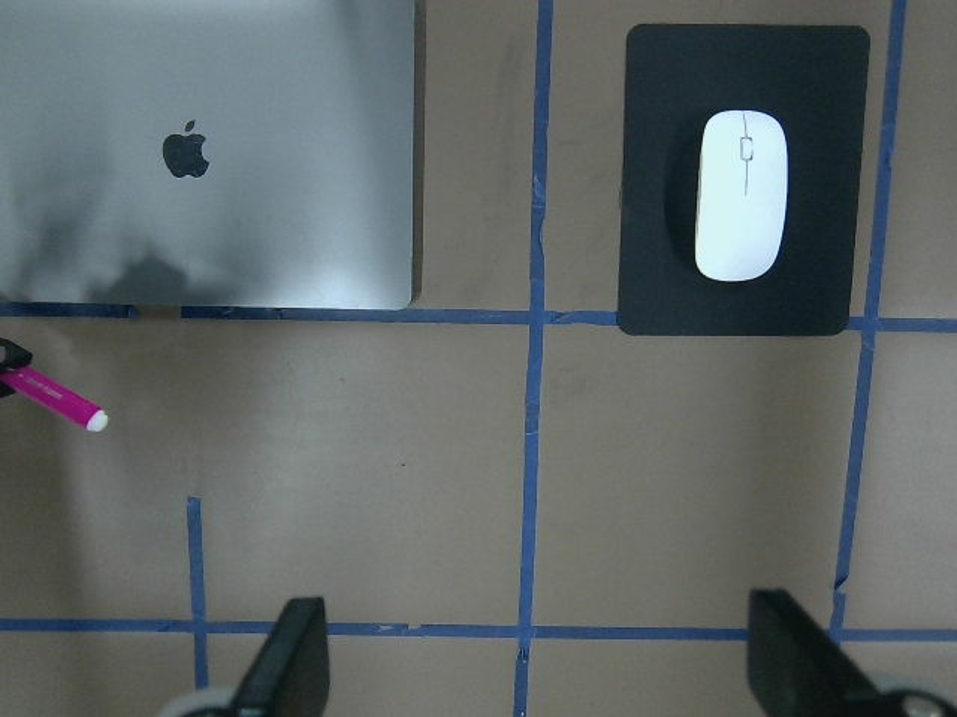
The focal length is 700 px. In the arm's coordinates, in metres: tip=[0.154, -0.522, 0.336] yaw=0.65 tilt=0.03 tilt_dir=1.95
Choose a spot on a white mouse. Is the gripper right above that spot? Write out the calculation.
White mouse: at (742, 179)
Where the gripper would land: (496, 398)
Error right in the picture ≈ 0.164 m
Error up in the picture ≈ 0.146 m
Picture right, in the arm's axes = (cos(yaw), sin(yaw)) = (cos(0.65), sin(0.65)) = (0.796, 0.605)
Picture up, in the arm's axes = (-sin(yaw), cos(yaw)) = (-0.605, 0.796)
Move = error right · picture right + error up · picture up = 0.164 · (0.796, 0.605) + 0.146 · (-0.605, 0.796) = (0.042, 0.215) m
Target = tip + move = (0.154, -0.522) + (0.042, 0.215) = (0.196, -0.307) m
Length of the move = √(0.042² + 0.215²) = 0.219 m
Lined up (within 0.02 m)? 0.219 ≥ 0.02, so no
